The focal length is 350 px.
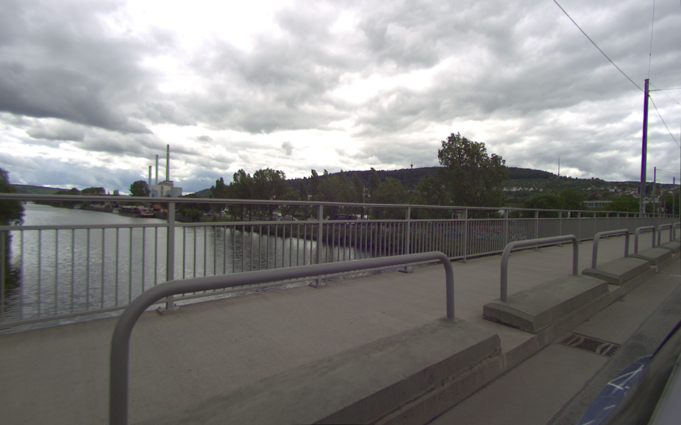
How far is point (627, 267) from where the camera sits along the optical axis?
23.3ft

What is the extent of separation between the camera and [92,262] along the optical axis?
12.1 feet

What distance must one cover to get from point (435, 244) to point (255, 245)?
171 inches

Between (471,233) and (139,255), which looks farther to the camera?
(471,233)

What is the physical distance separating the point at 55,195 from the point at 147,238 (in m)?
0.92

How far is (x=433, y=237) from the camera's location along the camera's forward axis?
7659 mm

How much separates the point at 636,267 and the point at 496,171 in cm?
7630

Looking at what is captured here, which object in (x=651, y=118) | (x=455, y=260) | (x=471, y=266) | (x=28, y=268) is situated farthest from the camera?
(x=651, y=118)

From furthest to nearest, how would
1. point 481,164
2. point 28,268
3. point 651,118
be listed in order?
point 481,164
point 651,118
point 28,268

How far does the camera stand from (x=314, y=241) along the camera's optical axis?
563 centimetres

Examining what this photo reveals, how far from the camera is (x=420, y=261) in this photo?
7400 mm

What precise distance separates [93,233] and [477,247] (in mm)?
8092

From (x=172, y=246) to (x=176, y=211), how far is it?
16.8 inches

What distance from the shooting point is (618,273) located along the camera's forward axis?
6665mm

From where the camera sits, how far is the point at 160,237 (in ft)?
13.6

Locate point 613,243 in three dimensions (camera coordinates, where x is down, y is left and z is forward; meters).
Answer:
(1.32, -10.73, 13.62)

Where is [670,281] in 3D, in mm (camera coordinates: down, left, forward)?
(1521, -7208, 7594)

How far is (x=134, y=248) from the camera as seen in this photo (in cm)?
393

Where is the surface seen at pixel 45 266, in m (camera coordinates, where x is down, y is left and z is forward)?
(0.54, 2.79, 3.39)

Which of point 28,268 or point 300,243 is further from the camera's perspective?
point 300,243

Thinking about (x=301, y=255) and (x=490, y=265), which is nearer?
(x=301, y=255)

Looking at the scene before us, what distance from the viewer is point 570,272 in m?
7.42

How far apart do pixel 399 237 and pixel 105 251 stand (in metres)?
4.90
